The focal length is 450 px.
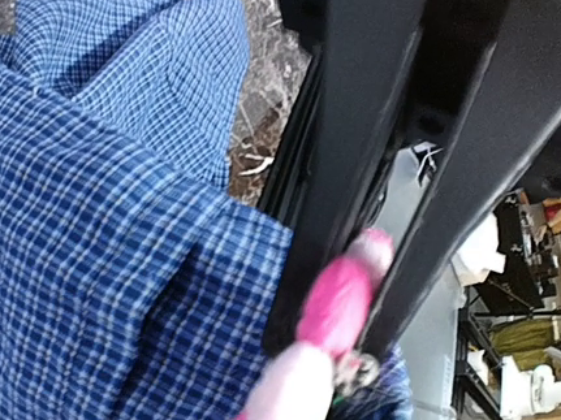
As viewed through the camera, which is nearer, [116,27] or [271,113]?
[116,27]

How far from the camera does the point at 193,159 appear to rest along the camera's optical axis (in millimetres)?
350

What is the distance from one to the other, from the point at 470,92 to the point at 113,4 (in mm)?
288

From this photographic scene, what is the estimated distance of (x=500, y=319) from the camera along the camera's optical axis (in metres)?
3.582

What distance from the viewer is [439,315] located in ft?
2.416

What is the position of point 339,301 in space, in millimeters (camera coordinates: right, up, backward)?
(9, -14, -69)

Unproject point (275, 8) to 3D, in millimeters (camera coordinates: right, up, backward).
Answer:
(-5, 274, -567)

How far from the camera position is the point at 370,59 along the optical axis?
7.5 centimetres

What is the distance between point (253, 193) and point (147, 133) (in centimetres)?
14.7

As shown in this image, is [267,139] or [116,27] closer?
[116,27]

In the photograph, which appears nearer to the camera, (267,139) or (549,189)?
(549,189)

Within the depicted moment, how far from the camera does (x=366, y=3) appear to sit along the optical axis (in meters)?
0.075

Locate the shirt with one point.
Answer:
(50, 254)

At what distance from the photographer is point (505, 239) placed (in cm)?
349.5

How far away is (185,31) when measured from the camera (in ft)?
1.067

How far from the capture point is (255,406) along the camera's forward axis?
65 millimetres

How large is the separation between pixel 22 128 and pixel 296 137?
0.402 m

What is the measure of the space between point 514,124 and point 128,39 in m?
0.272
